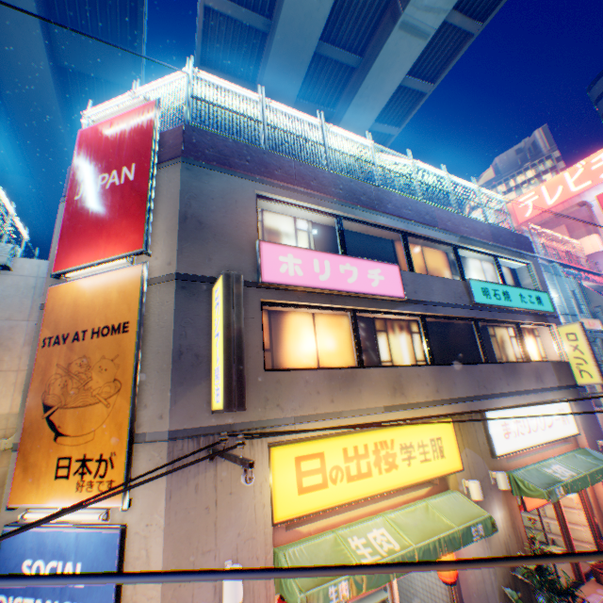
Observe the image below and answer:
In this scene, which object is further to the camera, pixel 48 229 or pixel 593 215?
pixel 593 215

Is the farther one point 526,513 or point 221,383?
point 526,513

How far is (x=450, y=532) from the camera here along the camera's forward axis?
639 centimetres

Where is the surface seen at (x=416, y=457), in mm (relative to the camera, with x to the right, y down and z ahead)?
(2931, 3960, 7656)

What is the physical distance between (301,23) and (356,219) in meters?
11.8

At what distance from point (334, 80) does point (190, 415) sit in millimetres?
20844

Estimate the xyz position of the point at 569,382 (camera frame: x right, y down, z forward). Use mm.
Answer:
(10912, 3279, 12273)

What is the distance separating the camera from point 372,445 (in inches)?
282

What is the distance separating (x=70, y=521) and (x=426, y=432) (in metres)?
8.04

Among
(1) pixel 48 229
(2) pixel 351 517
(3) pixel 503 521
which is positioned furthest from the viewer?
(1) pixel 48 229

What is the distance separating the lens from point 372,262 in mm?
8828

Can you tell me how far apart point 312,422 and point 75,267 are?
6.32 metres

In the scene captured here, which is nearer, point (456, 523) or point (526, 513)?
point (456, 523)

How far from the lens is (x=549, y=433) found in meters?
10.7

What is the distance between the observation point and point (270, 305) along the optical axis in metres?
7.16

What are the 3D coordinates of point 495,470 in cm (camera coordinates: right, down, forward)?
(580, 507, 904)

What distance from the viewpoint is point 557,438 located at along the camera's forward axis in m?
10.8

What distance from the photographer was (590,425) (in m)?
11.9

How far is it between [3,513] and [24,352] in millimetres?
5300

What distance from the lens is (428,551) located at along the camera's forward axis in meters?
6.00

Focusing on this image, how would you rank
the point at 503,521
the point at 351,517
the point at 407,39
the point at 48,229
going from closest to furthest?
the point at 351,517 → the point at 503,521 → the point at 407,39 → the point at 48,229

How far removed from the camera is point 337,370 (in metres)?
7.24

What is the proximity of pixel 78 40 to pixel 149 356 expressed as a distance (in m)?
20.5
